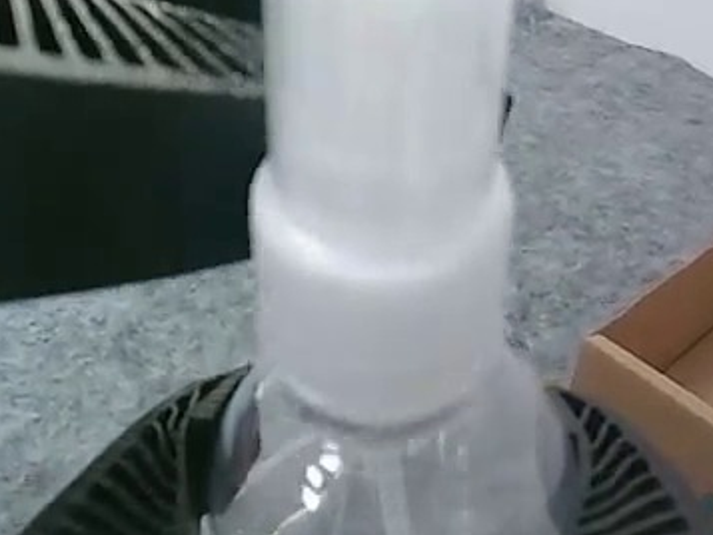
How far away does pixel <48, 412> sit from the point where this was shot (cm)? 28.5 centimeters
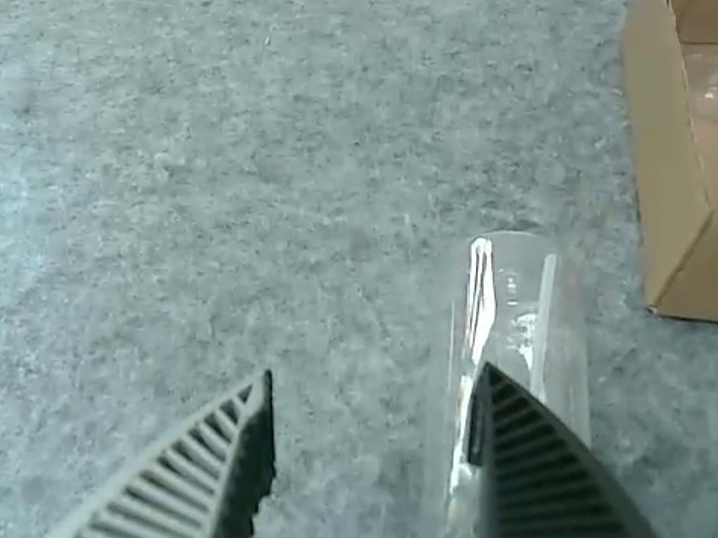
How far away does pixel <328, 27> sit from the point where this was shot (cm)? 27.5 centimeters
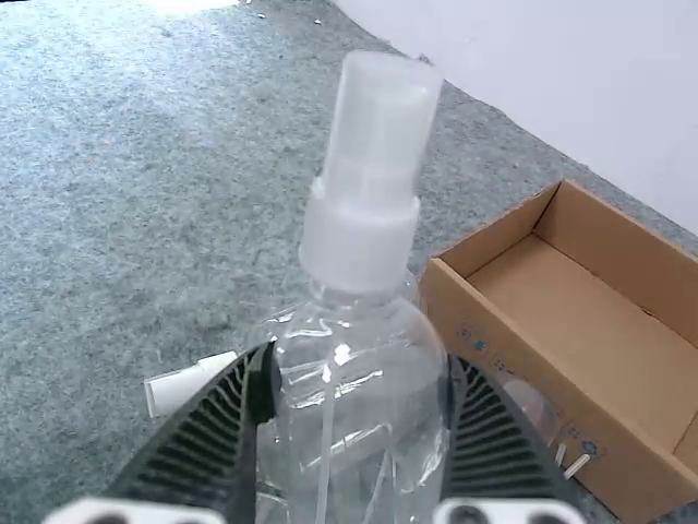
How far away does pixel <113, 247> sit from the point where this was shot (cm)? 28.9 centimeters
